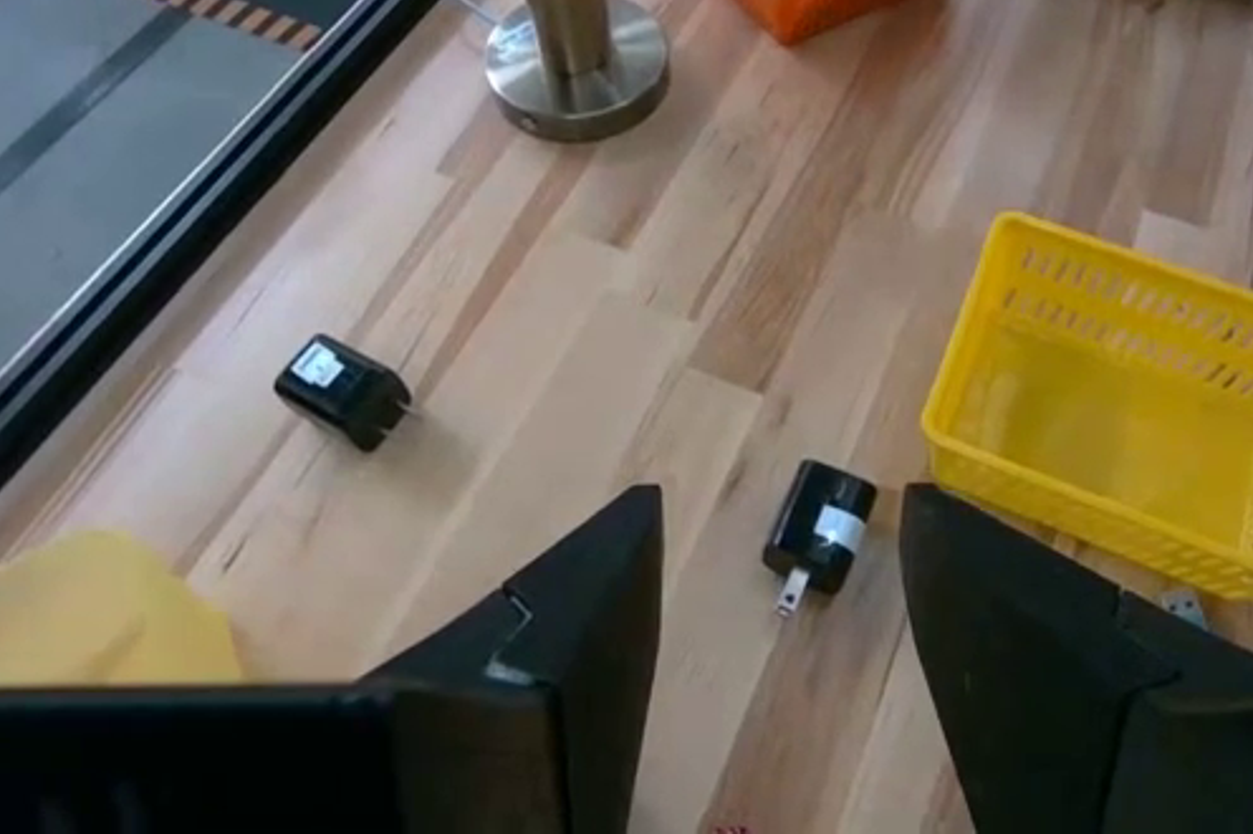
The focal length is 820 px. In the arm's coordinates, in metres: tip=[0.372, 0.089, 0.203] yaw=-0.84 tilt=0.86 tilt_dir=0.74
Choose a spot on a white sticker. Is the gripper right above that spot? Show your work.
White sticker: at (317, 367)
Going straight down, the gripper lands at: (758, 732)
Error right in the image ≈ -0.180 m
Error up in the image ≈ 0.133 m
Image right, in the arm's axes = (cos(yaw), sin(yaw)) = (cos(-0.84), sin(-0.84)) = (0.667, -0.745)
Image up, in the arm's axes = (-sin(yaw), cos(yaw)) = (0.745, 0.667)
Move = error right * image right + error up * image up = -0.180 * (0.667, -0.745) + 0.133 * (0.745, 0.667) = (-0.021, 0.223) m
Goal = tip + move = (0.372, 0.089) + (-0.021, 0.223) = (0.351, 0.312) m
Distance to move = sqrt((-0.021)^2 + 0.223^2) = 0.224 m
Lined up (within 0.02 m)? 0.224 >= 0.02, so no
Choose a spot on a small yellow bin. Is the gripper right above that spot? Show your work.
Small yellow bin: at (1158, 405)
Going straight down, the gripper lands at: (758, 732)
Error right in the image ≈ 0.182 m
Error up in the image ≈ 0.136 m
Image right, in the arm's axes = (cos(yaw), sin(yaw)) = (cos(-0.84), sin(-0.84)) = (0.667, -0.745)
Image up, in the arm's axes = (-sin(yaw), cos(yaw)) = (0.745, 0.667)
Move = error right * image right + error up * image up = 0.182 * (0.667, -0.745) + 0.136 * (0.745, 0.667) = (0.223, -0.045) m
Goal = tip + move = (0.372, 0.089) + (0.223, -0.045) = (0.595, 0.044) m
Distance to move = sqrt(0.223^2 + (-0.045)^2) = 0.227 m
Lined up (within 0.02 m)? 0.227 >= 0.02, so no
